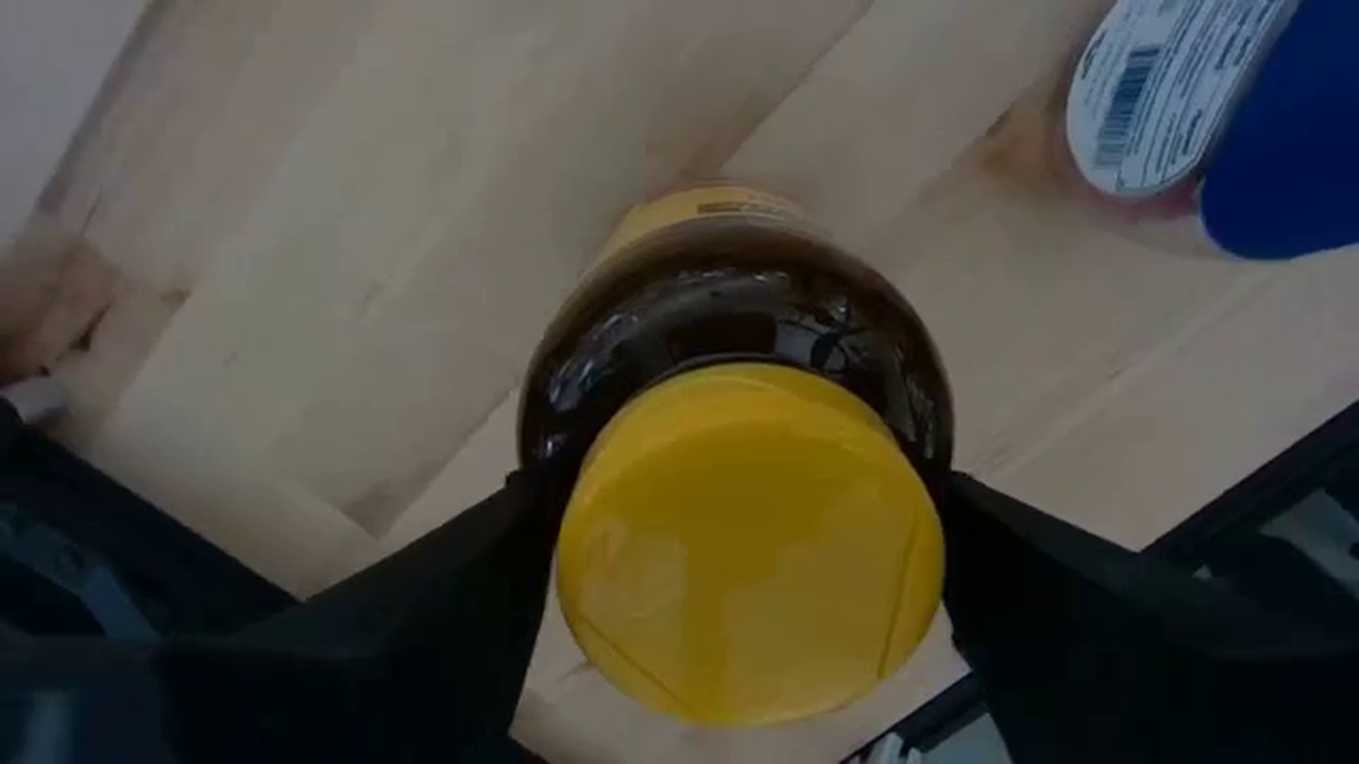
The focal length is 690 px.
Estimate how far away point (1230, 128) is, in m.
0.124
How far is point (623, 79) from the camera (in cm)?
18.6
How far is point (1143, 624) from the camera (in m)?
0.062
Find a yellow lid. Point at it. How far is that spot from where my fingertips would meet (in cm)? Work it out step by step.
Where the fingertips would meet: pixel (748, 508), depth ≈ 11.0 cm
Yellow lid: pixel (752, 548), depth ≈ 7.8 cm
Forward = object depth - fingertip depth = 7.8 - 11.0 = -3.2 cm
Right of the fingertips ≈ -0.2 cm
Down from the fingertips ≈ -0.1 cm
Distance = √(forward² + right² + down²) = √((-3.2)² + (-0.2)² + (-0.1)²) = 3.2 cm
